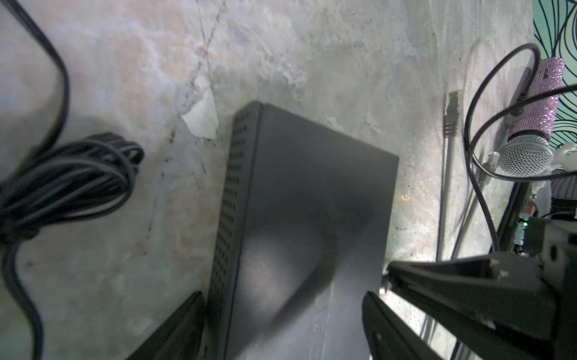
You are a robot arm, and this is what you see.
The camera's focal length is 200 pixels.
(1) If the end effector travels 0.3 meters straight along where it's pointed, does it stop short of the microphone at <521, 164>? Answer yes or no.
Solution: no
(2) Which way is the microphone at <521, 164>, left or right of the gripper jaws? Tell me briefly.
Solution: In this image, the microphone at <521, 164> sits on the gripper's right.
